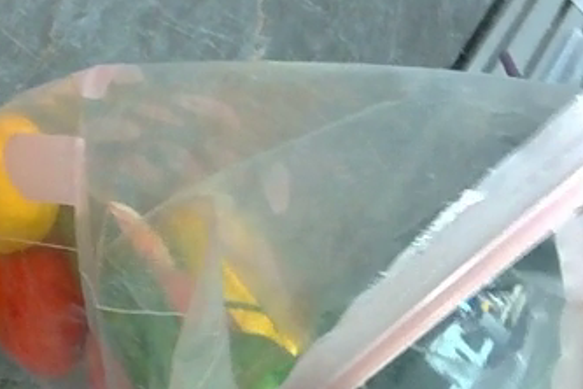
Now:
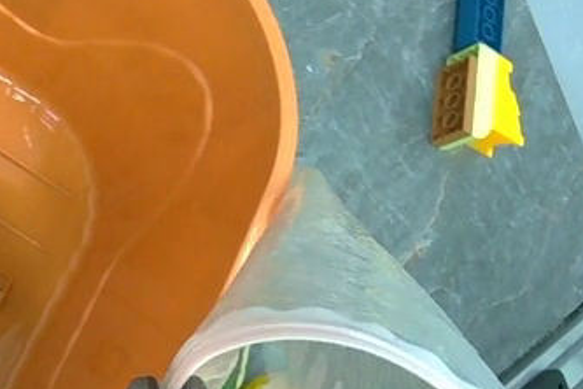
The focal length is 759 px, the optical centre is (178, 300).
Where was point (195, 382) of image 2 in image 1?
moved
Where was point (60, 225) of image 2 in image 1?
out of view
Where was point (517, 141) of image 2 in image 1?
out of view
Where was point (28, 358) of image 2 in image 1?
out of view
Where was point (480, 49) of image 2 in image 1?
out of view
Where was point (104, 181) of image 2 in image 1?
out of view
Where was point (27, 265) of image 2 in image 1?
out of view
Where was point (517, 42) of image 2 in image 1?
out of view
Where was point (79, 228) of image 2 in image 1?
out of view
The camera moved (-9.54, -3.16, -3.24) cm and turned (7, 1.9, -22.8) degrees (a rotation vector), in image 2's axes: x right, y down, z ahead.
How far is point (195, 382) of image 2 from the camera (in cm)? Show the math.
Same point in image 1: it moved, so can't triangulate
Estimated depth ~ 13.4 cm
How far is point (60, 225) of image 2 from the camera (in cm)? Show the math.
Same point in image 1: out of view, so can't triangulate
Estimated depth ~ 38.2 cm
